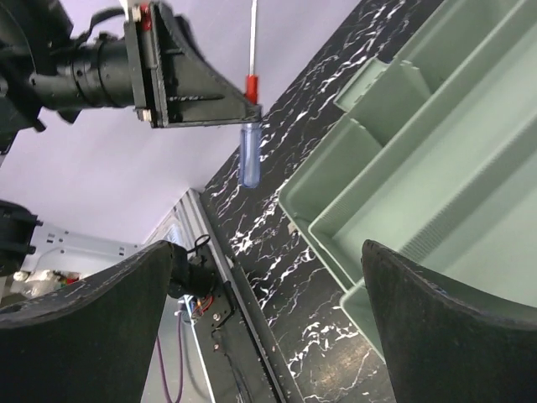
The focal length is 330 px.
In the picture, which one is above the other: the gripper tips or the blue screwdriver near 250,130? the blue screwdriver near 250,130
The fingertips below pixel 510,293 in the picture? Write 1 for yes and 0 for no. 0
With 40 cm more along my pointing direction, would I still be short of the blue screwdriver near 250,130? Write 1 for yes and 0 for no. 0
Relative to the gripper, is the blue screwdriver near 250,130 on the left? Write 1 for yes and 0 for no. 1
